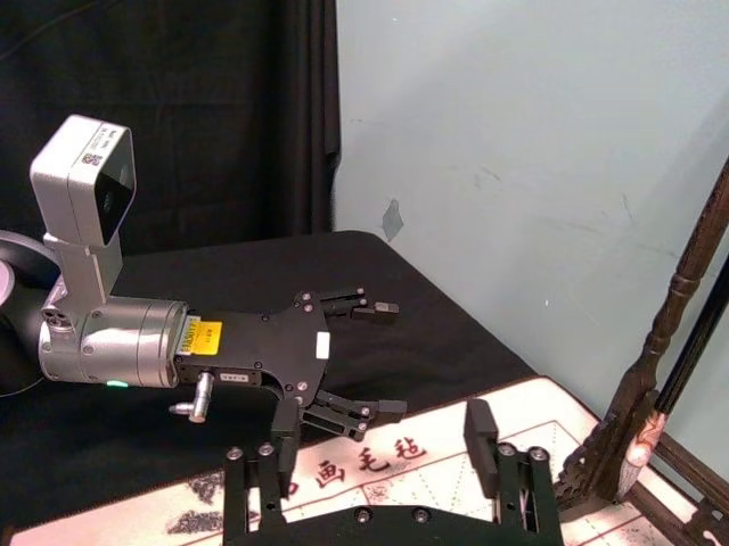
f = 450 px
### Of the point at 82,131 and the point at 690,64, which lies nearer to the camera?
The point at 82,131, by the look of it.

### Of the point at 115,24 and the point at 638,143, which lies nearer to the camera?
The point at 638,143, by the look of it.

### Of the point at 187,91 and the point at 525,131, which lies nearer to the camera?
The point at 525,131, by the look of it.

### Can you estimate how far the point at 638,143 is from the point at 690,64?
They're about 62 mm apart.

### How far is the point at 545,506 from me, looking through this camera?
119 mm from the camera.

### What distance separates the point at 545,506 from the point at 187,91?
Close to 803 mm.

